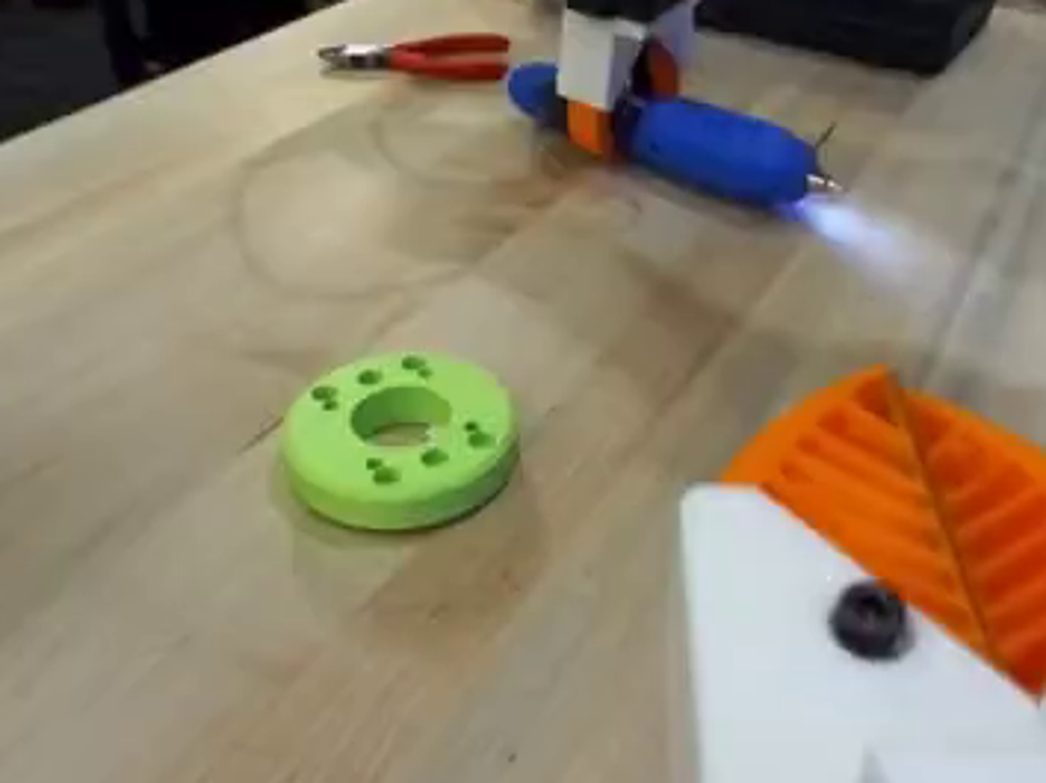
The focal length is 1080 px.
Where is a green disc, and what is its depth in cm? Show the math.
Location: (397, 426)
Edge pixels: (282, 443), (515, 443)
Size in pixels = 515 - 282 = 233 px
Actual size ≈ 8.6 cm
Depth = focal length × actual size / size in pixels = 1080 × 8.6 / 233 = 39.9 cm
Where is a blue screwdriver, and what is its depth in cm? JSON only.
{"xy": [719, 149], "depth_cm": 59.1}
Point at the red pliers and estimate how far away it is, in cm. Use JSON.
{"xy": [418, 57], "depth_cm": 74.8}
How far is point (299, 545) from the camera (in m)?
0.39
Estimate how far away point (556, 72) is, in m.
0.65
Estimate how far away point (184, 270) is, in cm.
53.1
